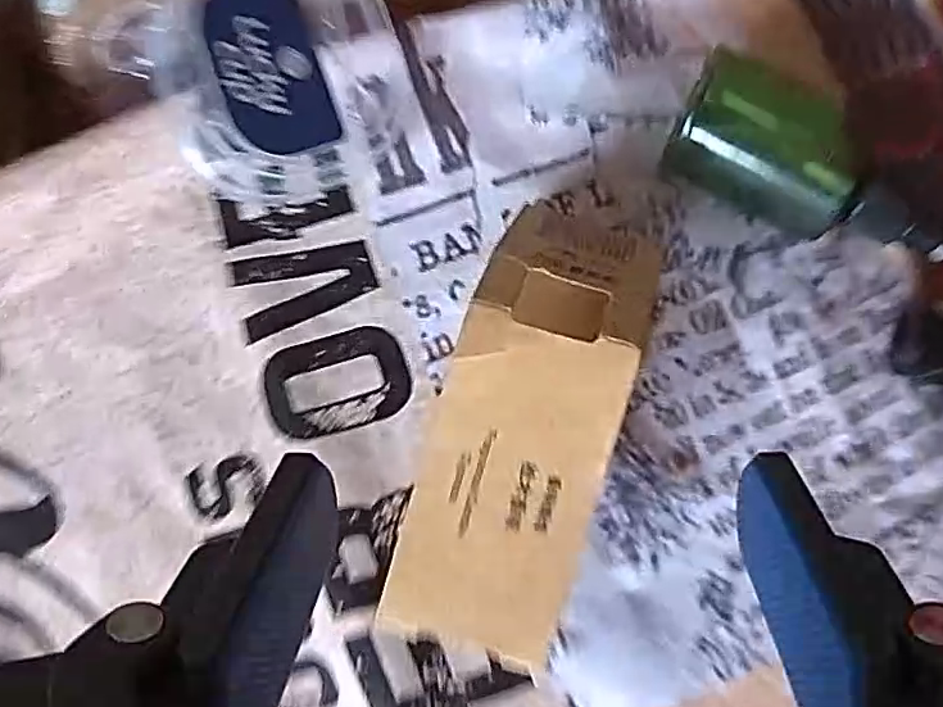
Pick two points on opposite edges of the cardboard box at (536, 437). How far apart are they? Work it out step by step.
Physical span ≈ 3.8 cm
Opposite edges: (434, 406), (607, 459)
Span in the image = √((607 - 434)² + (459 - 406)²) = 181 px
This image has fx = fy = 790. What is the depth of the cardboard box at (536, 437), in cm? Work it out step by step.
Depth = focal length · physical span / span in the image = 790 · 3.8 / 181 = 16.6 cm
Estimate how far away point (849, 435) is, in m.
0.205
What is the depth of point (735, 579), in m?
0.189
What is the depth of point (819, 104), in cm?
20.5
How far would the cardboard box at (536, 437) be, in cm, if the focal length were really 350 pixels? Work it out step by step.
Depth = focal length · physical span / span in the image = 350 · 3.8 / 181 = 7.3 cm
